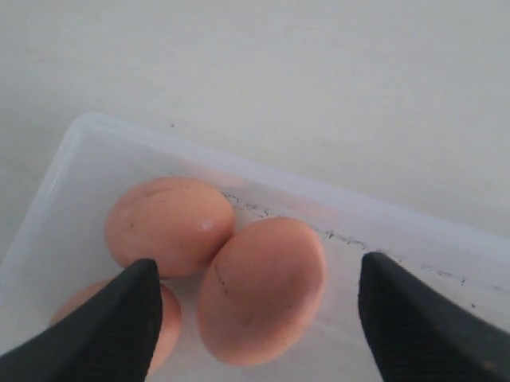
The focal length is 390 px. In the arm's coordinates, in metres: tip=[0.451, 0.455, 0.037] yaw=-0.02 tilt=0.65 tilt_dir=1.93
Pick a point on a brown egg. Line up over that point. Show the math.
Brown egg: pixel (263, 286)
Spot straight below the gripper: (269, 284)
Error right in the picture ≈ -0.002 m
Error up in the picture ≈ 0.000 m
Picture right, in the arm's axes = (cos(yaw), sin(yaw)) = (cos(-0.02), sin(-0.02)) = (1.000, -0.020)
Picture up, in the arm's axes = (-sin(yaw), cos(yaw)) = (0.020, 1.000)
Move = error right × picture right + error up × picture up = -0.002 × (1.000, -0.020) + 0.000 × (0.020, 1.000) = (-0.002, 0.000) m
Goal = tip + move = (0.451, 0.455) + (-0.002, 0.000) = (0.449, 0.455) m
Distance to move = √((-0.002)² + 0.000²) = 0.002 m
Lined up before the move (within 0.02 m)? 0.002 < 0.02, so yes
